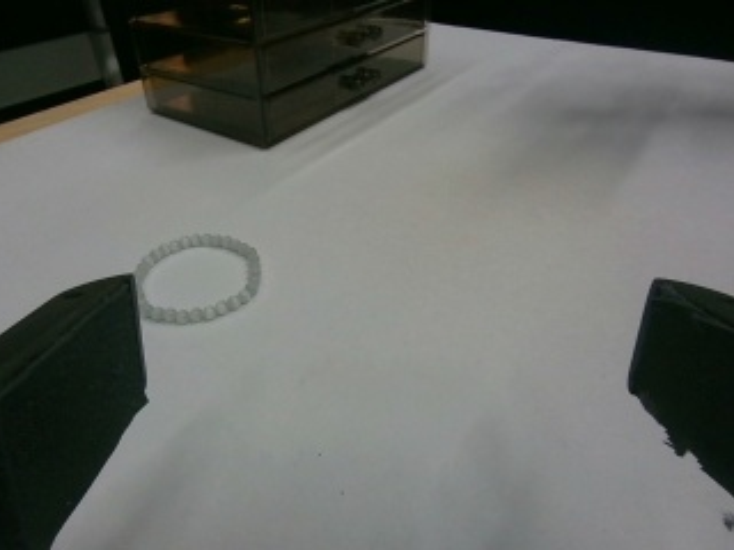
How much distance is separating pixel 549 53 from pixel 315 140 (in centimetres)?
32.2

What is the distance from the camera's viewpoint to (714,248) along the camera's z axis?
26.2 centimetres

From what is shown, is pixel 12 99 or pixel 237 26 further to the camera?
pixel 12 99

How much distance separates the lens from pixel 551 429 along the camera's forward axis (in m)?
0.174

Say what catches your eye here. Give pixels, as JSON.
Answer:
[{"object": "bracelet", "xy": [198, 278]}]

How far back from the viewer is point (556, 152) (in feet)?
1.138

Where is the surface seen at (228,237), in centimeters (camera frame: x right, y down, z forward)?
(-7.4, -2.0, 26.0)

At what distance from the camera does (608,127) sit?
1.257ft

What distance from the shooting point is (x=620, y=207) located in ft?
0.959

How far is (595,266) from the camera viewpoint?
9.76 inches

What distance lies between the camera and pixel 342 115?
39.5 cm

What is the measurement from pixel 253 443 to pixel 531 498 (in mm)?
90

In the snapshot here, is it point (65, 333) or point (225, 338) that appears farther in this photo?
point (225, 338)

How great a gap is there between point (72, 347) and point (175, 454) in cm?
11.0

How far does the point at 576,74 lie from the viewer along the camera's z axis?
48.1cm

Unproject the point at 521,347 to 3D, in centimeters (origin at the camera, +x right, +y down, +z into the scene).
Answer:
(6.2, 2.9, 20.5)

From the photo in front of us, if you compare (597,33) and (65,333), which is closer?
(65,333)

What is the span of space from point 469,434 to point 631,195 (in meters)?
0.205
